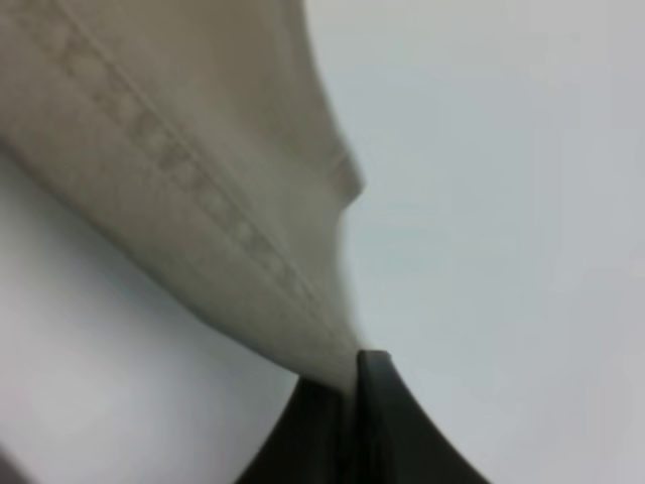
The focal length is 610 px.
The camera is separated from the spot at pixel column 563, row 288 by 38.0 centimeters.
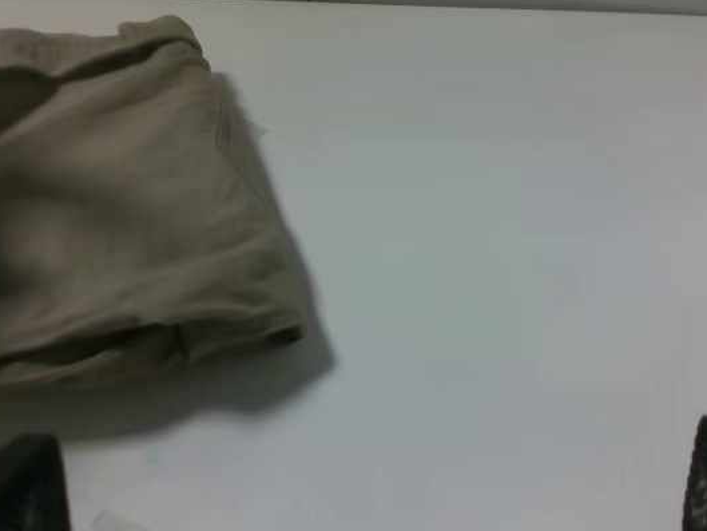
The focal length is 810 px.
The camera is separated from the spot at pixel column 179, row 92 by 53.1 centimeters.
